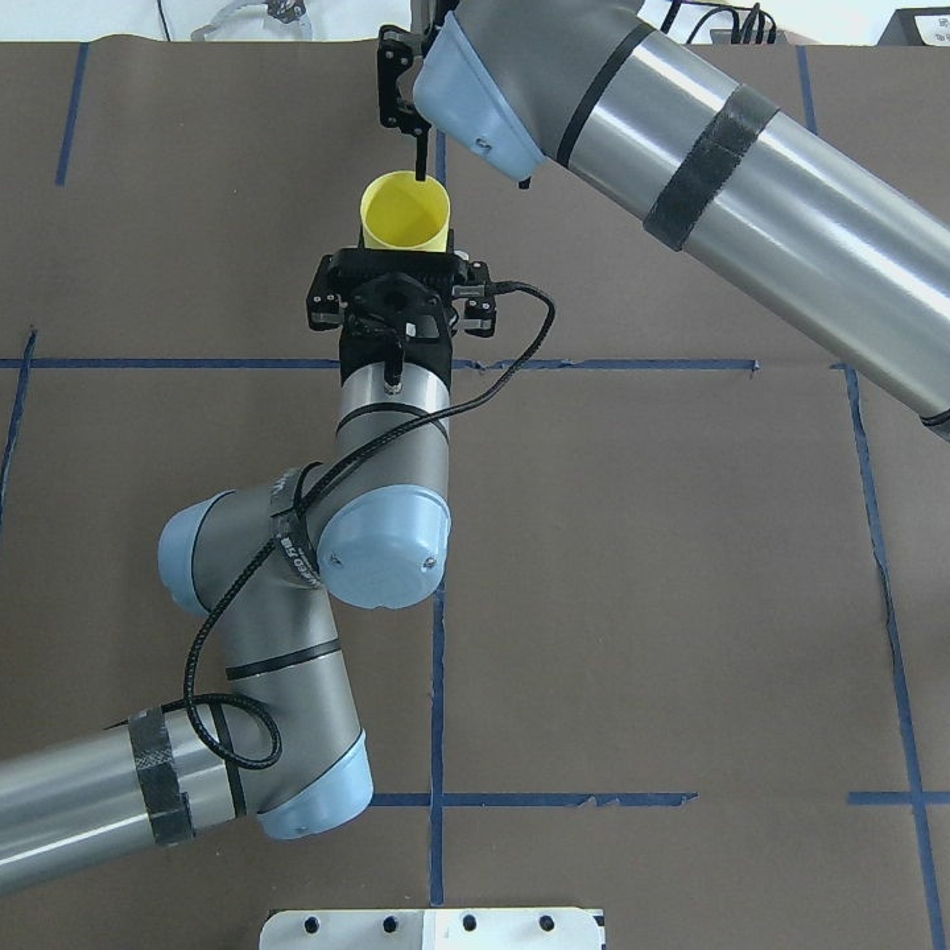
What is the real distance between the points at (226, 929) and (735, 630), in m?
0.49
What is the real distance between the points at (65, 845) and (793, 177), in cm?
51.5
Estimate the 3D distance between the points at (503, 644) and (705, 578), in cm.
19.1
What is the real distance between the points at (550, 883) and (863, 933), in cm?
24.7
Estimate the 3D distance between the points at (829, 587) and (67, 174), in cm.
86.6
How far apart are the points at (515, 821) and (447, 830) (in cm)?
5.5
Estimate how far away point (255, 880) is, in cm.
73.5
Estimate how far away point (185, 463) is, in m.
0.86
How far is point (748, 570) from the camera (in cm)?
82.8
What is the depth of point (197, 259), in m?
0.94
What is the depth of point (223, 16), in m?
1.19
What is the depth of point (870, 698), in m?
0.79
